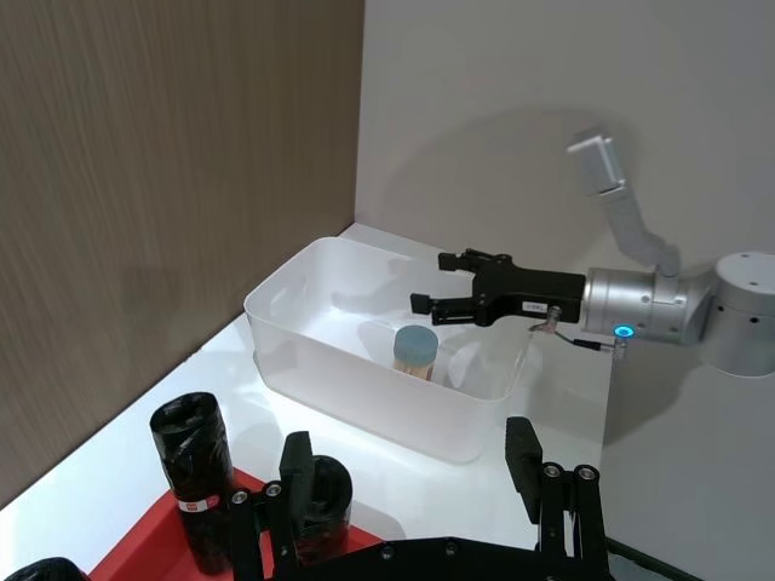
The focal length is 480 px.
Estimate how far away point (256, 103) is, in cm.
57.7
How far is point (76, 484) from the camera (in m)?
0.46
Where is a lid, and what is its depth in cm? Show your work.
Position in the image: (415, 347)
Endpoints: (394, 346), (437, 346)
Size in the image = 437 - 394 = 43 px
Real size: about 5.0 cm
Distance = focal length * real size / size in the image = 480 * 5.0 / 43 = 55.8 cm
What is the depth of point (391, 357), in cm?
63.8
